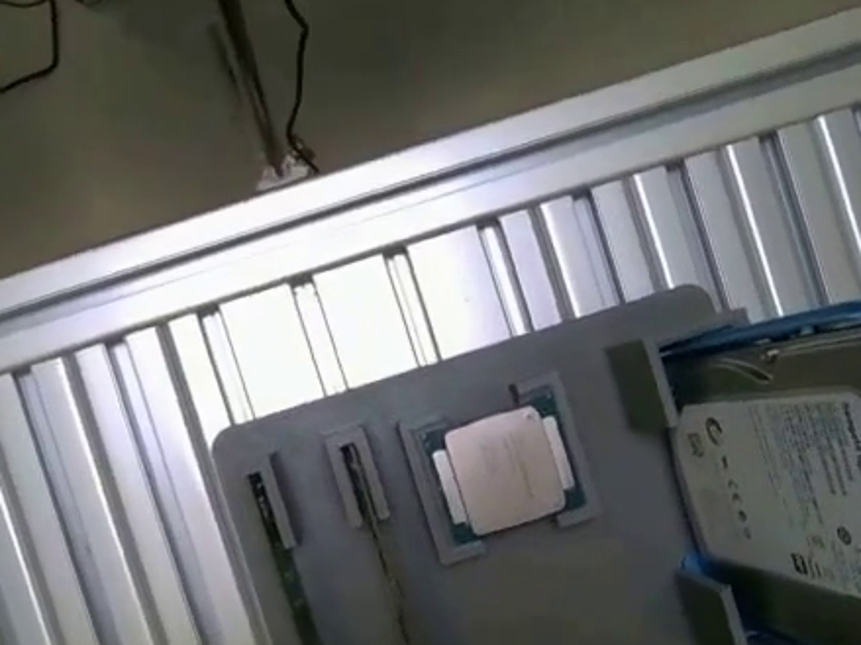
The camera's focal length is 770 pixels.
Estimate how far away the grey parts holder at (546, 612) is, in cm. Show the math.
True span ≈ 17.2 cm
Edge pixels: (265, 625), (679, 501)
Span in pixels = sqrt((679 - 265)^2 + (625 - 501)^2) = 432 px
Distance = focal length * true span / span in pixels = 770 * 17.2 / 432 = 30.7 cm
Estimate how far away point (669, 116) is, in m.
0.316
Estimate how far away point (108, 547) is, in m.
0.316
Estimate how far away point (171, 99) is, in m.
1.175
